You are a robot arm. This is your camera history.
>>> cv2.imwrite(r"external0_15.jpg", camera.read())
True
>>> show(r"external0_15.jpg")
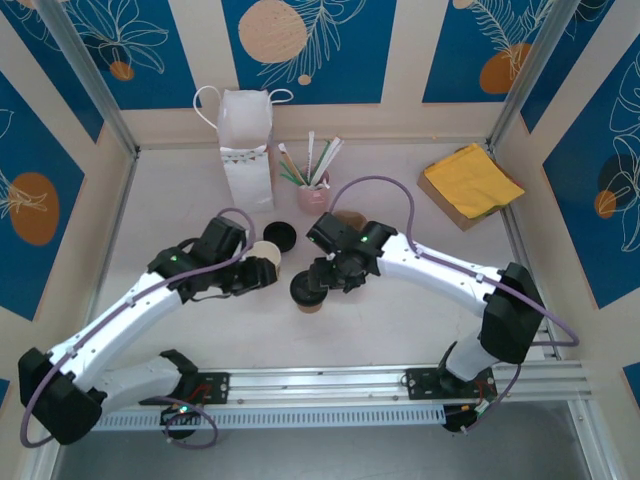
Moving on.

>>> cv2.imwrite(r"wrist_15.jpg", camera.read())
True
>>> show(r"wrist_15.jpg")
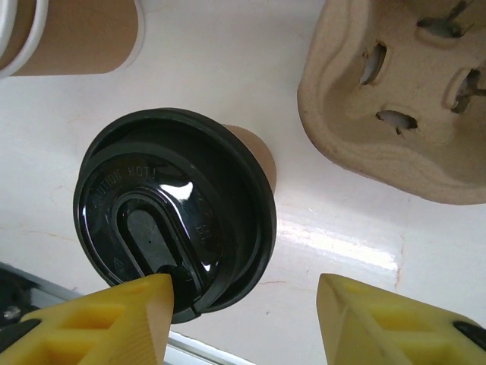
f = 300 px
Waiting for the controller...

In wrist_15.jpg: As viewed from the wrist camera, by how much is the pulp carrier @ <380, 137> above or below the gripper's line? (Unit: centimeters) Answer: 2.9 up
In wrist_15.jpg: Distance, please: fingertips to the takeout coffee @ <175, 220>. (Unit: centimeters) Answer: 3.5
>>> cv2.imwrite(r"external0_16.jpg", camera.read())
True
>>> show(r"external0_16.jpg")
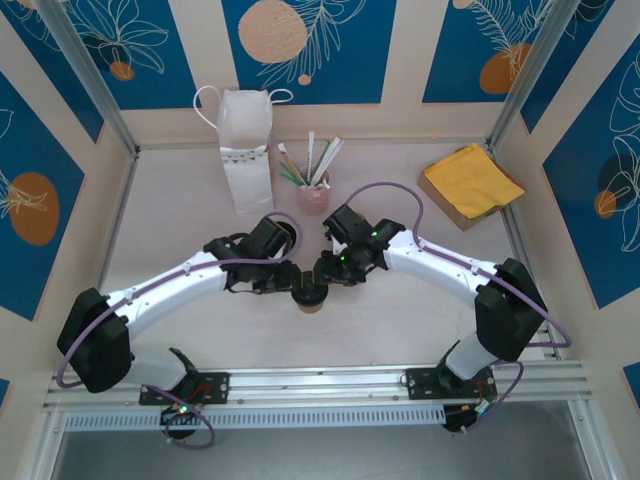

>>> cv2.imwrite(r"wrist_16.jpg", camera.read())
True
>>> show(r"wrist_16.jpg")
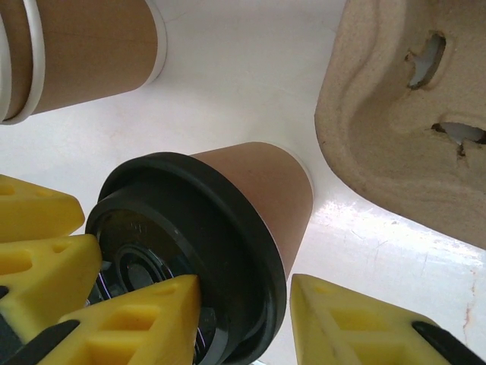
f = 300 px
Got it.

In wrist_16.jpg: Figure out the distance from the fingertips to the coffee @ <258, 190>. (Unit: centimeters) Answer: 3.6
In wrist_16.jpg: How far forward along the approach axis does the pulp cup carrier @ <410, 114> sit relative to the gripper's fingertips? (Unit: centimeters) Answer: 6.0
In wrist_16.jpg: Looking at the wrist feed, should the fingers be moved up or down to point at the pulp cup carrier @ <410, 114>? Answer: up
